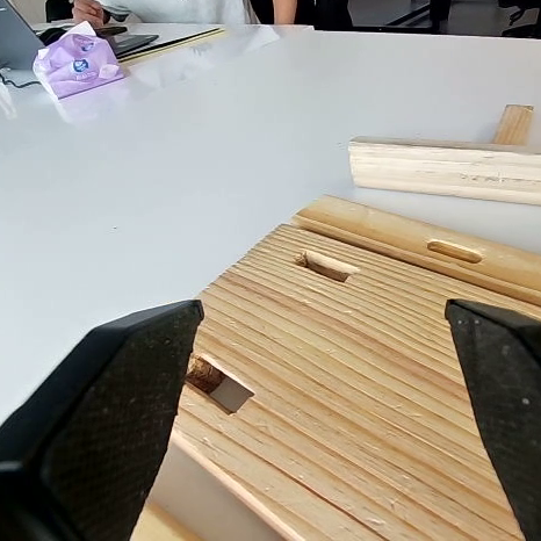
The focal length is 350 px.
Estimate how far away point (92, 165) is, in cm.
38.4
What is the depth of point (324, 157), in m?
0.337
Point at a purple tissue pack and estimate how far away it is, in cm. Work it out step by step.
Position in the image: (78, 64)
Opposite edges: (40, 81), (109, 47)
Size in pixels = sqrt((109 - 40)**2 + (81 - 47)**2) = 77 px
Real size ~ 12.5 cm
Distance from the camera = focal length * real size / size in pixels = 350 * 12.5 / 77 = 56.8 cm
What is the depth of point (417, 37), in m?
0.571
